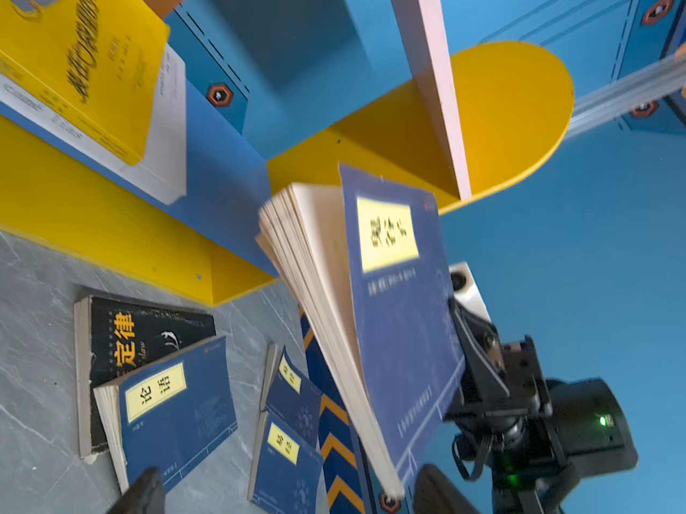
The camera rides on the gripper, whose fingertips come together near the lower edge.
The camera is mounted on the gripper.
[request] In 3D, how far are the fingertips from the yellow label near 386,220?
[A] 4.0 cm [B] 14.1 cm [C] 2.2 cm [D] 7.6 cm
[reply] B
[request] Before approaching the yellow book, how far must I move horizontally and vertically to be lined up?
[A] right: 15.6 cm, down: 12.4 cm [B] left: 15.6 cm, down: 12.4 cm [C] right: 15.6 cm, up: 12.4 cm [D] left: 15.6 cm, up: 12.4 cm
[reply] D
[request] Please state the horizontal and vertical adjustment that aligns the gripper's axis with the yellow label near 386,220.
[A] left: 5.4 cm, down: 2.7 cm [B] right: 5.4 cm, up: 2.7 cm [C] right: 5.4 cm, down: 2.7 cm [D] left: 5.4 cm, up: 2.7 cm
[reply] B
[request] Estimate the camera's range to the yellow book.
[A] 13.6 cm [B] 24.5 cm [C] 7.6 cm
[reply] B
